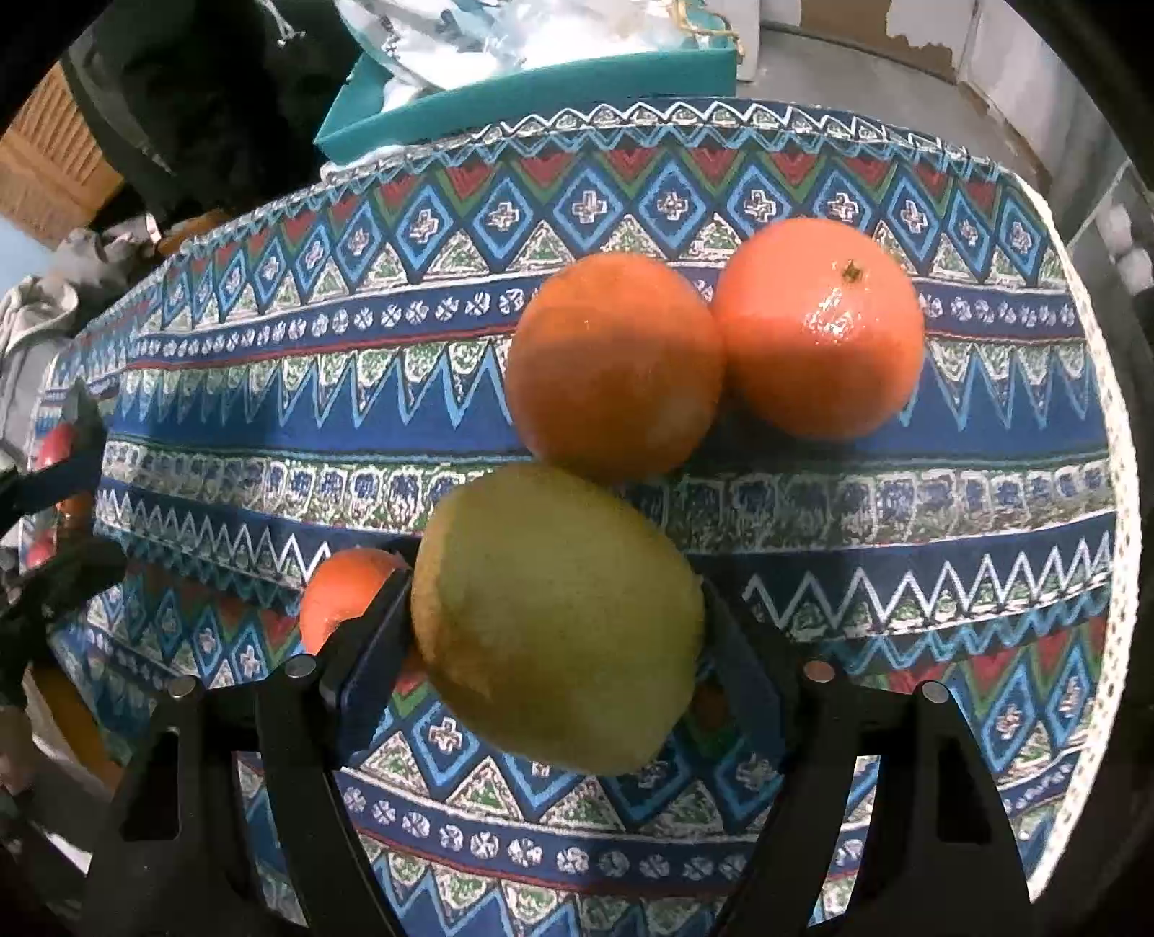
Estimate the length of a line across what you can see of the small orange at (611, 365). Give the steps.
Actual span ~ 5.5 cm
Endpoints: (518, 327), (716, 408)
Span in the image = sqrt((716 - 518)**2 + (408 - 327)**2) = 214 px
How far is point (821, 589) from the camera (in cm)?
12.0
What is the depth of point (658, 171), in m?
0.152
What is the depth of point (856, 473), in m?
0.124
